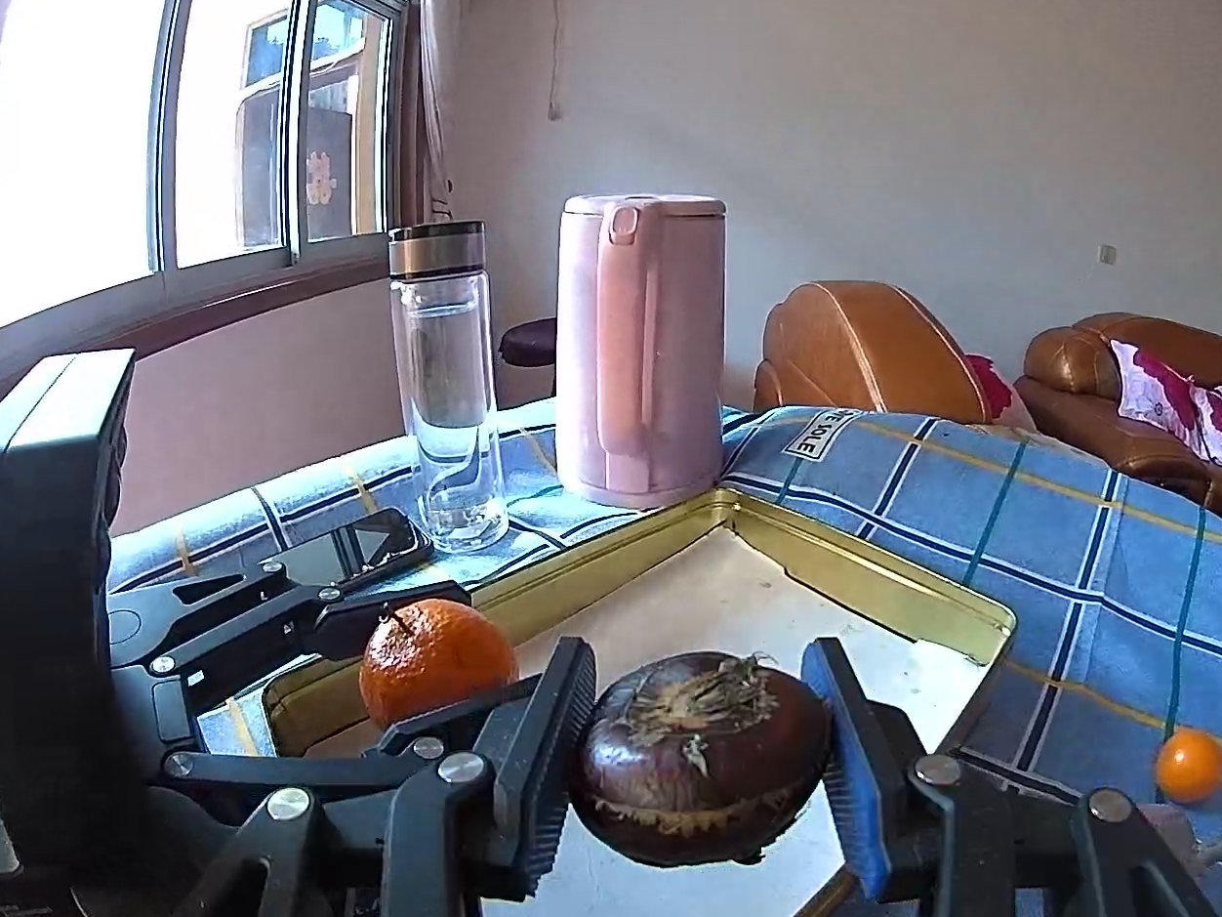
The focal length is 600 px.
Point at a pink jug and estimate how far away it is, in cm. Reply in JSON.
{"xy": [640, 265], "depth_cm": 32.5}
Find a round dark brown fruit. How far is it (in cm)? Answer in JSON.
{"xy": [700, 754], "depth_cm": 8.0}
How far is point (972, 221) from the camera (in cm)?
216.0
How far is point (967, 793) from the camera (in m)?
0.066
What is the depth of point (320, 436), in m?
1.437
